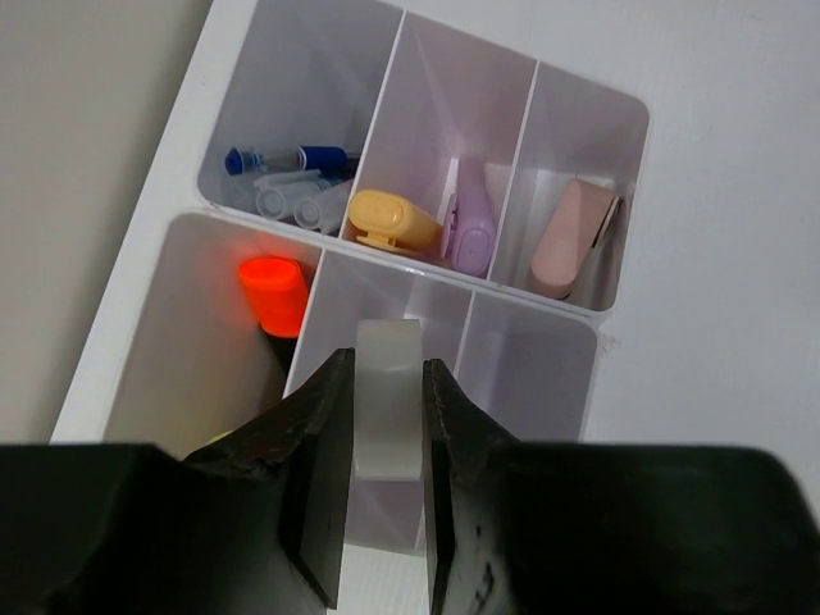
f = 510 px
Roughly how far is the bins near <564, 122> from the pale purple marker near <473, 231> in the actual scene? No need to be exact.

3 inches

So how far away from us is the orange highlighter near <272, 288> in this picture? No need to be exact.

8 inches

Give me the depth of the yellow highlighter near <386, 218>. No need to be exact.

7 inches

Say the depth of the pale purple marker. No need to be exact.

7 inches

